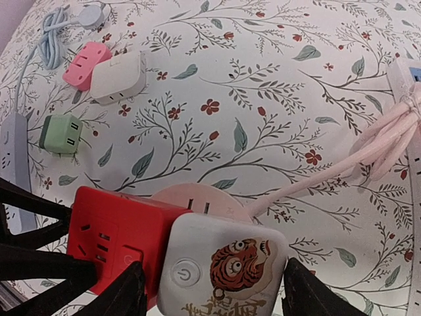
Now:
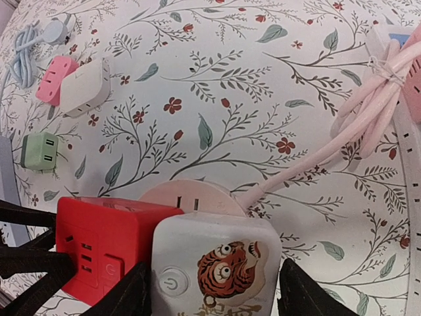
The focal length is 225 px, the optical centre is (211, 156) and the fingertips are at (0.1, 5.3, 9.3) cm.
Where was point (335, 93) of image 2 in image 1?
[358, 115]
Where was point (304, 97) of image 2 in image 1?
[332, 115]
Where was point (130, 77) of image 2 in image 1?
[168, 73]
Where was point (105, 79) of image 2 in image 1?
[142, 72]
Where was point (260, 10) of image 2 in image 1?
[297, 29]
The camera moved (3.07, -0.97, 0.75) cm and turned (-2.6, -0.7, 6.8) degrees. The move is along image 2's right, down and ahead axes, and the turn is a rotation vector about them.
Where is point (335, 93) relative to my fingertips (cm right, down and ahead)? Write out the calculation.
Match in image 1: (358, 115)
Lens distortion: too large to triangulate
Depth: about 17.2 cm
Right of the camera: about 10.9 cm
Down from the camera: about -5.6 cm
From the fingertips = (right, down, depth) - fingertips = (10.9, -5.6, 17.2) - (0.1, 5.3, 9.3) = (10.8, -10.9, 7.9) cm
Between the fingers? no
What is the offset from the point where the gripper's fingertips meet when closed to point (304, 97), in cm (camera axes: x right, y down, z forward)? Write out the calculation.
Match in image 1: (332, 115)
Lens distortion: too large to triangulate
Depth: about 17.7 cm
Right of the camera: about 8.0 cm
Down from the camera: about -5.1 cm
From the fingertips = (right, down, depth) - fingertips = (8.0, -5.1, 17.7) - (0.1, 5.3, 9.3) = (7.9, -10.4, 8.4) cm
Between the fingers? no
